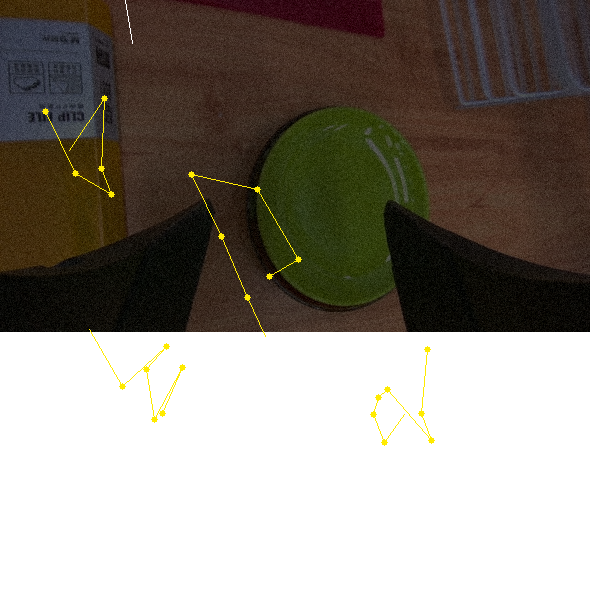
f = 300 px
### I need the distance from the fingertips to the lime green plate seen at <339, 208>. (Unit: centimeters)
10.1 cm in a straight line.

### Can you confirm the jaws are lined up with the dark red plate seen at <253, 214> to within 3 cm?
No

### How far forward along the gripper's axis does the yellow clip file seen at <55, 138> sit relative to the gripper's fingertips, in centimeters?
Looks like 3.9 cm.

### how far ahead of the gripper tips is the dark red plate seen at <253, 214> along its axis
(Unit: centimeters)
2.7 cm forward.

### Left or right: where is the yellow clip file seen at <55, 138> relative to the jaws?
The yellow clip file seen at <55, 138>? left.

